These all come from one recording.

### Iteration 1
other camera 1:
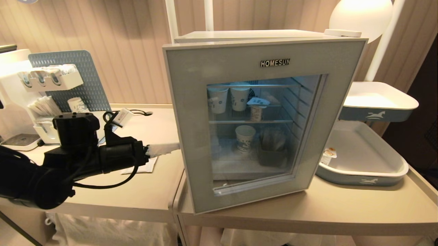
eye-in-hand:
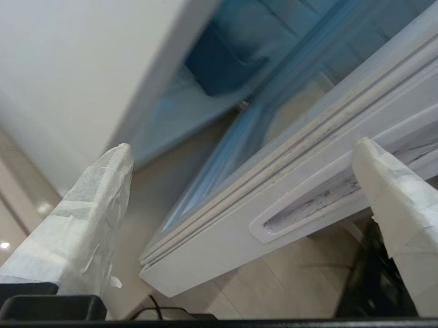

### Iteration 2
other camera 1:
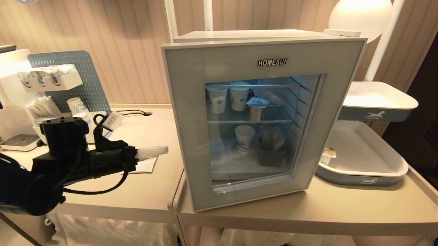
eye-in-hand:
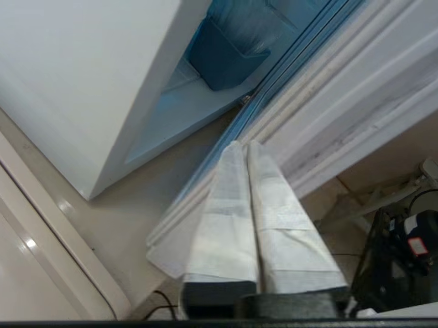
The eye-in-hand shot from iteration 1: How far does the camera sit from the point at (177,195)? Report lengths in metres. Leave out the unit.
0.393
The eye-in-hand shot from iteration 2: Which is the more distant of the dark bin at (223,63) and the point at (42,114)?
dark bin at (223,63)
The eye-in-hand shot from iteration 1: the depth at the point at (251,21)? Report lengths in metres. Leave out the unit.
0.387
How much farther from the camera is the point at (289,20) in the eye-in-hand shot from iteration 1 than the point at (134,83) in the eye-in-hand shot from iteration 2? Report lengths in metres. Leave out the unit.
0.238
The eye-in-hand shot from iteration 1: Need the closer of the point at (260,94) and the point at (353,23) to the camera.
point at (353,23)
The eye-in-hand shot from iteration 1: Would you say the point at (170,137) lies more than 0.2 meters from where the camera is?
yes
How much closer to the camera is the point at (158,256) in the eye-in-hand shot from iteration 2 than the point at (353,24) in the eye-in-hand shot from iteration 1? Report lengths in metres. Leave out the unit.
0.081
